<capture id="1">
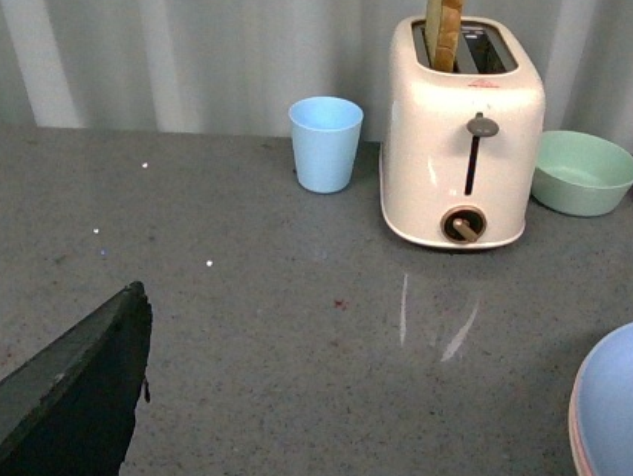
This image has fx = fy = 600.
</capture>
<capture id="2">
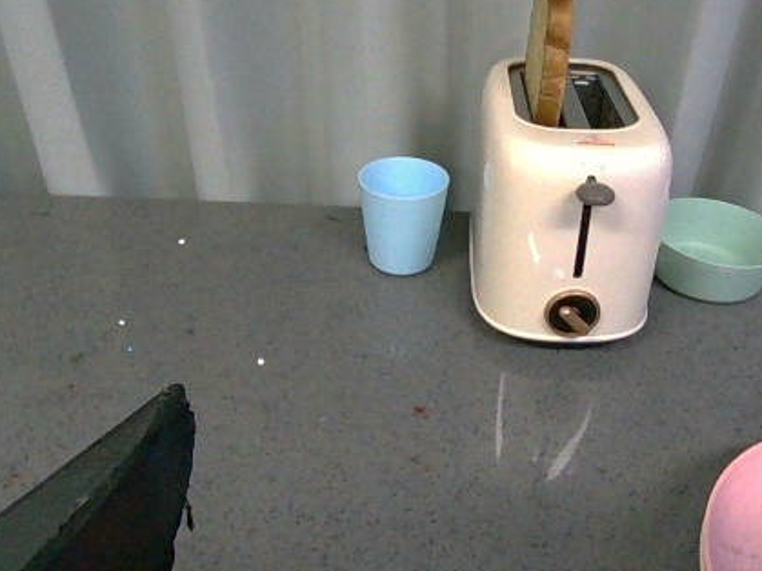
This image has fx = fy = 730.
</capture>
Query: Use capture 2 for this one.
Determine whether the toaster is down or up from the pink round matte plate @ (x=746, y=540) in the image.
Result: Up.
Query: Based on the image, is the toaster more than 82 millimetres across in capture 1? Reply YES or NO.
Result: YES.
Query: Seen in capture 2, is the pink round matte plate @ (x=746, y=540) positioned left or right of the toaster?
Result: Right.
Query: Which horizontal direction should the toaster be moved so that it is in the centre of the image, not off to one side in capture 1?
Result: Left.
